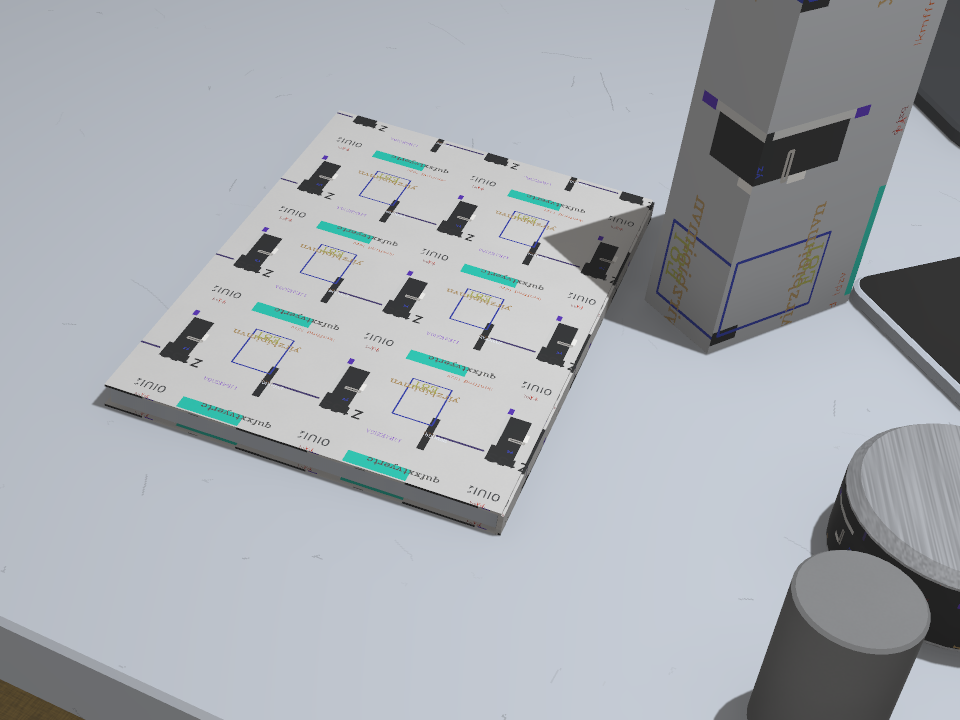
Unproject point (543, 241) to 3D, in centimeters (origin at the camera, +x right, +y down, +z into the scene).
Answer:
(2.7, -5.0, 69.6)

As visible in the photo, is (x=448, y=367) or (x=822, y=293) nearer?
(x=448, y=367)

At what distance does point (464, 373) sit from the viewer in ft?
2.04

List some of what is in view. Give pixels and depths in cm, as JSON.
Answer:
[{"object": "cylinder", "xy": [841, 641], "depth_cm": 47.0}]

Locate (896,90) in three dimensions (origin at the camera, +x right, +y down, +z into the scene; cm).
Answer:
(16.0, -10.3, 63.5)

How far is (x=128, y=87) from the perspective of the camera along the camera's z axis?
77.0 cm

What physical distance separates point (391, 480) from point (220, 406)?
0.223ft

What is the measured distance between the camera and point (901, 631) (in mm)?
475

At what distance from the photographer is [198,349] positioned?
0.61 metres

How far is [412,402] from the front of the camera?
604 millimetres

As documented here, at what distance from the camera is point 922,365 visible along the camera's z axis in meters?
0.67

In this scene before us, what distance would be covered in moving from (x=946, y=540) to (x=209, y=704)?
9.58 inches

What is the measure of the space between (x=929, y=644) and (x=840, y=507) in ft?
0.18

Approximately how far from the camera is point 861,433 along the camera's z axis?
639 mm

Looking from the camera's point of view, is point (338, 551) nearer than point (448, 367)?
Yes

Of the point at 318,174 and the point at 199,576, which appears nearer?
the point at 199,576

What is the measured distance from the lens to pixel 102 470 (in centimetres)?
57.0

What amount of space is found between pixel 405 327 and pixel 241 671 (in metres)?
0.17
